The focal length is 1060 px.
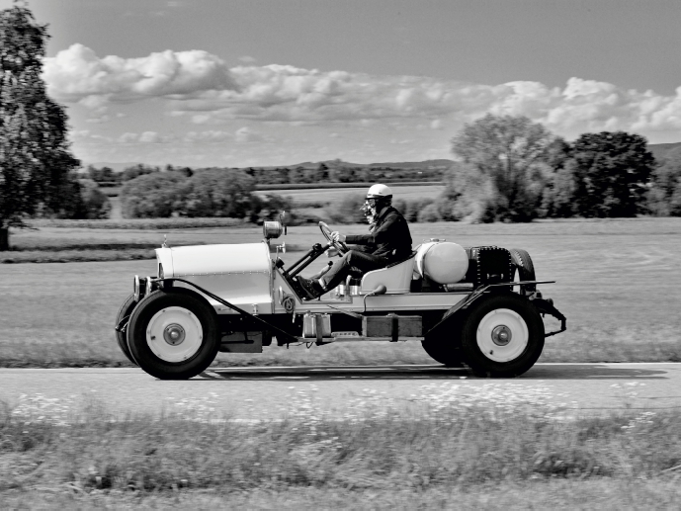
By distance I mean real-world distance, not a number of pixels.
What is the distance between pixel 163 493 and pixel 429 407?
2411 millimetres

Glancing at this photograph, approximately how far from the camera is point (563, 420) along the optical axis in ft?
22.2

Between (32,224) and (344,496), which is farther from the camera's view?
(32,224)

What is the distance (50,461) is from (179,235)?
89.5ft

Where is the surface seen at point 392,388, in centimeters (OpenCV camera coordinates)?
(42, 108, 863)

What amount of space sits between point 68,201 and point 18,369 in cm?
3259

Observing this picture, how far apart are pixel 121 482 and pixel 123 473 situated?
0.06 meters

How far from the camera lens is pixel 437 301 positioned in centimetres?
984

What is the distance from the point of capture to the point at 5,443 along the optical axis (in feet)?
19.2

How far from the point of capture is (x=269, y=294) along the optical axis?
959 centimetres

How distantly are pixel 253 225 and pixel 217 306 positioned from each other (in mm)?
20144

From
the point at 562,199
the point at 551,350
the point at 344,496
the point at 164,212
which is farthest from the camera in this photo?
the point at 562,199

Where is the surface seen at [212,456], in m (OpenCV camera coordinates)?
(-0.67, 1.06, 5.59)

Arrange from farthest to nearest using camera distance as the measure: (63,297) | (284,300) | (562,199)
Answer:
(562,199)
(63,297)
(284,300)

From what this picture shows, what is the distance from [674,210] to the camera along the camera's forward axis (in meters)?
47.6

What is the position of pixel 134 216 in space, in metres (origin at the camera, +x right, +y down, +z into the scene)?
(-7.24, -1.36, 37.39)

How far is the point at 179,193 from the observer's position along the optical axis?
36.8 meters

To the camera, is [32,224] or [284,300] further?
[32,224]

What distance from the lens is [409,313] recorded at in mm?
9859

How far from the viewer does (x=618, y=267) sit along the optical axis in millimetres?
35994

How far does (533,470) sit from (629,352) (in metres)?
6.55

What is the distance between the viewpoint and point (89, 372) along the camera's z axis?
10.0 m

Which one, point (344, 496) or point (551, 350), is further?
point (551, 350)
